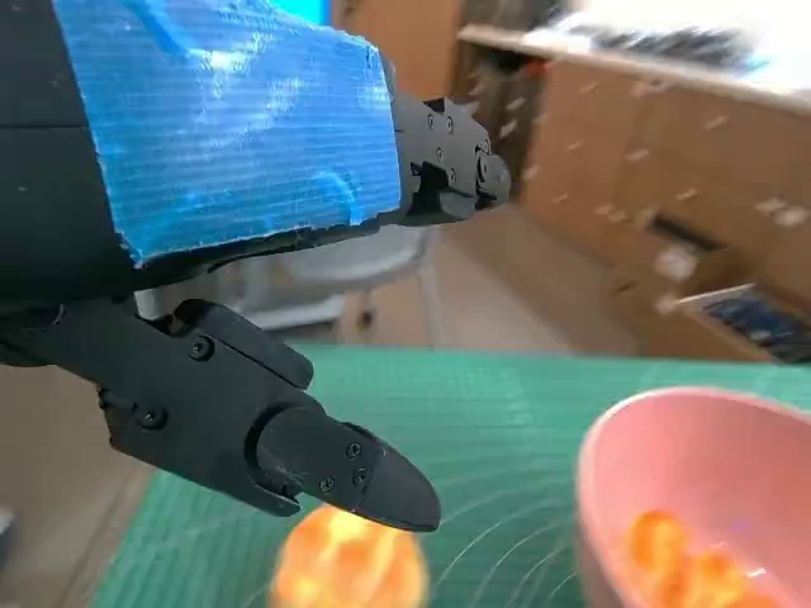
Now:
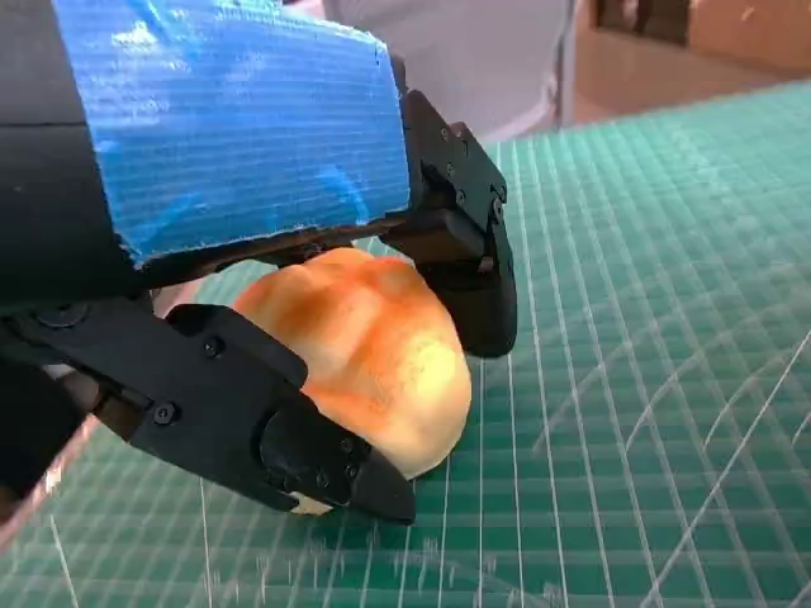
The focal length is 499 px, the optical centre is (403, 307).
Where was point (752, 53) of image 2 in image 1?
[550, 230]
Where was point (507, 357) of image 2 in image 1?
hidden
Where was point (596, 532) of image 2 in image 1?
out of view
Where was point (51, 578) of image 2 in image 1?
out of view
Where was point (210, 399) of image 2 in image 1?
on the gripper
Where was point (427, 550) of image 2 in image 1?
out of view
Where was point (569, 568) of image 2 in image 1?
out of view
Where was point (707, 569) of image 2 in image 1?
out of view
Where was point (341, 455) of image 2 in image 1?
on the gripper
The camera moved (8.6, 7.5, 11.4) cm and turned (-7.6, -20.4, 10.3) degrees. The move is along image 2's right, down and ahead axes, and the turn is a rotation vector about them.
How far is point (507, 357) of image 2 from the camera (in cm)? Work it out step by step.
Same point in image 1: hidden, so can't triangulate
Depth: about 17.0 cm
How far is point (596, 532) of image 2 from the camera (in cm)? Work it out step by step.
Same point in image 1: out of view, so can't triangulate
Depth: about 11.9 cm
